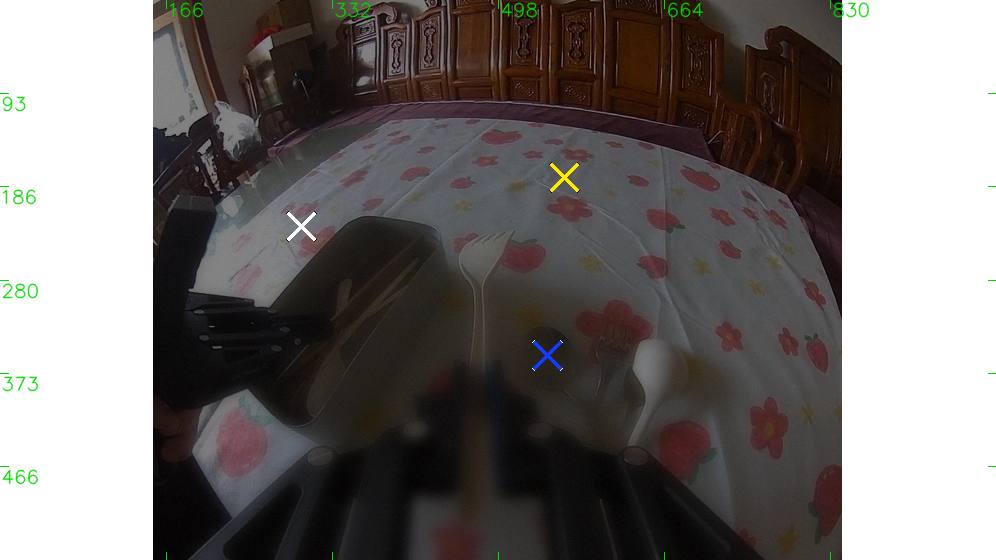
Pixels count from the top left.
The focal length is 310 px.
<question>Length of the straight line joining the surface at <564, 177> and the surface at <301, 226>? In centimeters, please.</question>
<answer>41.3 centimetres.</answer>
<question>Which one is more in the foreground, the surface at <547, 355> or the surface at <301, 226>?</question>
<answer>The surface at <547, 355>.</answer>
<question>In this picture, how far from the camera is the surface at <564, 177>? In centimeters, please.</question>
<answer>43.2 centimetres.</answer>
